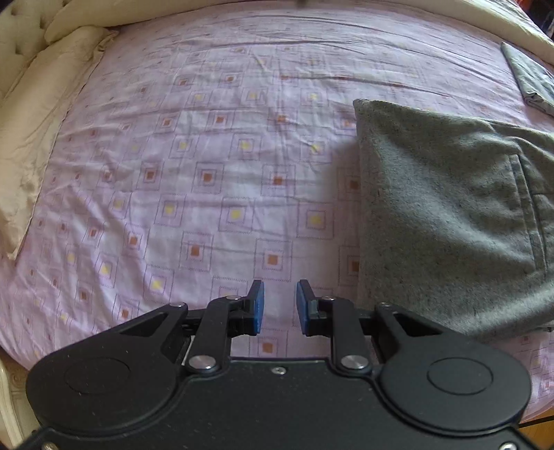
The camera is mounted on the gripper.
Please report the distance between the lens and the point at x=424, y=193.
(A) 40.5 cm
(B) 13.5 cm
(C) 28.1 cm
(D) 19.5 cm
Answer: D
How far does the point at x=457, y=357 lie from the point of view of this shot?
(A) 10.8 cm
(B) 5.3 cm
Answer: B
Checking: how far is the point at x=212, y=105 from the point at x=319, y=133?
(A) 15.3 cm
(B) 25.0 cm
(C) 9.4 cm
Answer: A
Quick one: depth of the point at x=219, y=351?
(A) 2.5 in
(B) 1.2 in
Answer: A
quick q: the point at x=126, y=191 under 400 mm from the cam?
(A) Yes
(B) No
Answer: A
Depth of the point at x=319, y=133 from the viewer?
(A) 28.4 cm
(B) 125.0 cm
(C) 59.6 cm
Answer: A
